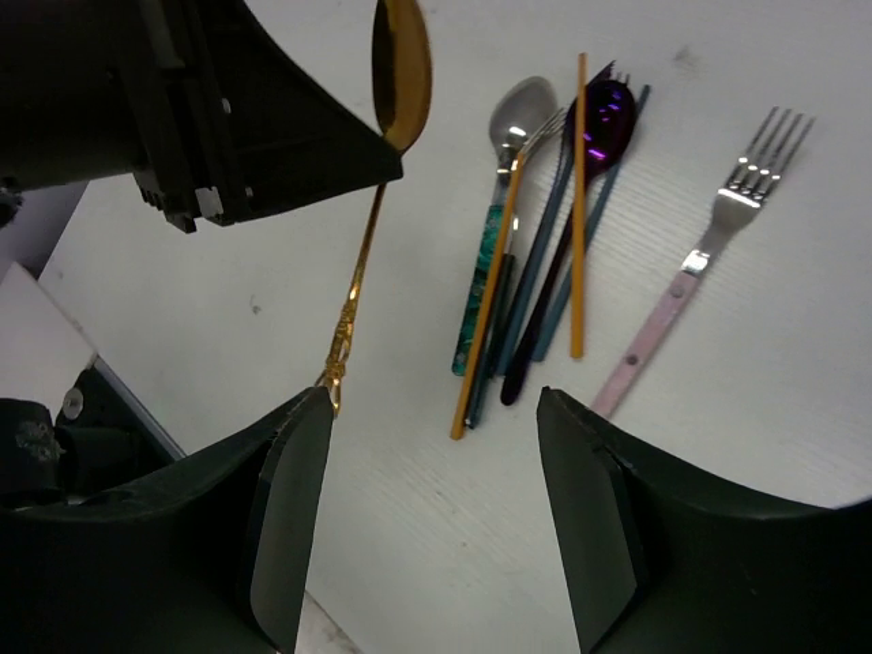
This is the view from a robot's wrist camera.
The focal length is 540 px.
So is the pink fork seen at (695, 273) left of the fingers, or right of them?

right

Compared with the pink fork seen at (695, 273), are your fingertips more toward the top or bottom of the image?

bottom

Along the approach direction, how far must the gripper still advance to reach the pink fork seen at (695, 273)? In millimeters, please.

about 141 millimeters

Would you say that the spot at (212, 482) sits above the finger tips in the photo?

no

